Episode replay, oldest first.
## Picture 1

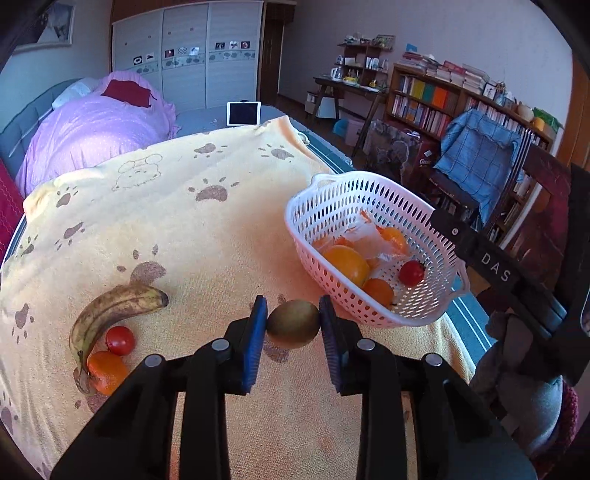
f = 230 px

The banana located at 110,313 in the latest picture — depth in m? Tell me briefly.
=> It's about 0.150m away.
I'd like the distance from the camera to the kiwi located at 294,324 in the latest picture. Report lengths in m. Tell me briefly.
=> Around 0.104m.
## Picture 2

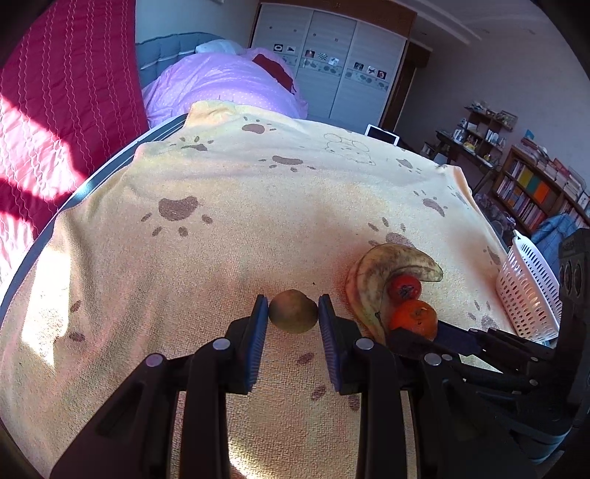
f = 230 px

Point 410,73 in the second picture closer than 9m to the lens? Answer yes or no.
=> Yes.
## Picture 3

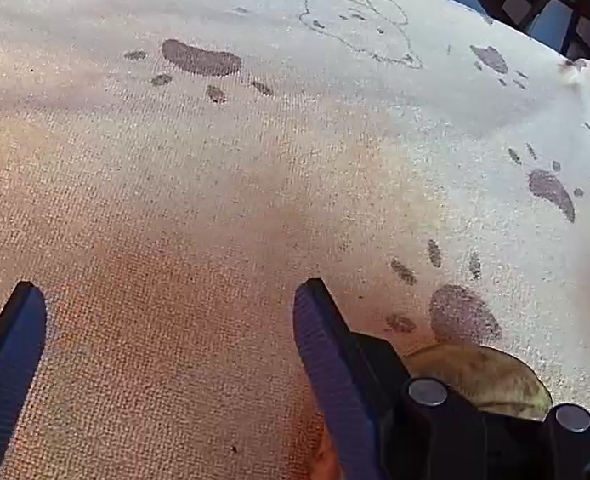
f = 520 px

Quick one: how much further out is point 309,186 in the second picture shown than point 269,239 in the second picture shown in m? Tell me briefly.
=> Around 0.059m, I think.
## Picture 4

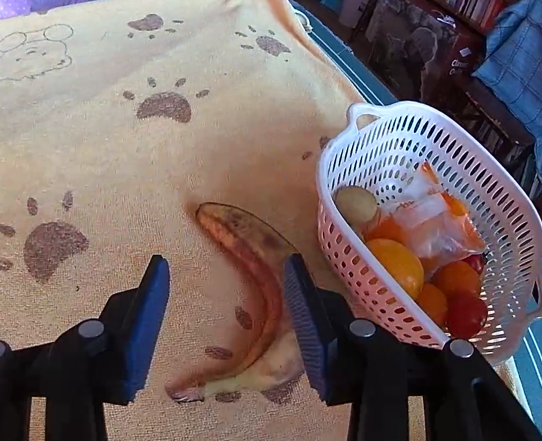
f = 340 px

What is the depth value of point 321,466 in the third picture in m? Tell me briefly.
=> It's 0.150m away.
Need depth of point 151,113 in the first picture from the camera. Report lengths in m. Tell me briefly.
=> The camera is 1.045m from point 151,113 in the first picture.
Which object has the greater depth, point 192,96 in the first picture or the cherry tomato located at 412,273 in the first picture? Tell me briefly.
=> Point 192,96 in the first picture sits farther back.
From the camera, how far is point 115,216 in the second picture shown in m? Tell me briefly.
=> Roughly 0.172m.
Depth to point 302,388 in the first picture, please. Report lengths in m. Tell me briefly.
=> Depth: 0.157m.
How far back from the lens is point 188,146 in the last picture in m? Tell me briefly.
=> Close to 0.248m.
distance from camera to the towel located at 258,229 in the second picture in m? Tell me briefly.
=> Estimated at 0.202m.
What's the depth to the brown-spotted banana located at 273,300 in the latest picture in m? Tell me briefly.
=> The depth is 0.196m.
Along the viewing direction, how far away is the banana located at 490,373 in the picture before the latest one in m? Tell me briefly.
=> Its depth is about 0.183m.
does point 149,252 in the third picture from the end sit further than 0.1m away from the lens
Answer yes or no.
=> Yes.
